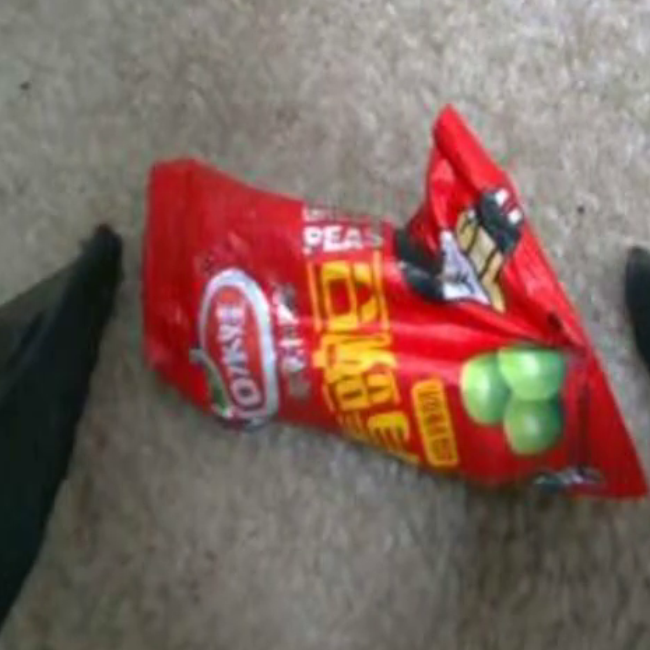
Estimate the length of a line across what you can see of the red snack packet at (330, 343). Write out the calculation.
True size ≈ 6.4 cm
Edges: (161, 376), (566, 297)
Size in pixels = √((566 − 161)² + (376 − 297)²) = 413 px
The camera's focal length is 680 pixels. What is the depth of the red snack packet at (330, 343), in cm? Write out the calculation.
Distance from the camera = focal length × true size ÷ size in pixels = 680 × 6.4 ÷ 413 = 10.5 cm
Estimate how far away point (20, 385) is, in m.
0.090
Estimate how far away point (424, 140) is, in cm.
13.4
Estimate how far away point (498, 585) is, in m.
0.112
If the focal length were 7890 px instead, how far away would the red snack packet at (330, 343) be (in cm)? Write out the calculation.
Distance from the camera = focal length × true size ÷ size in pixels = 7890 × 6.4 ÷ 413 = 122.3 cm
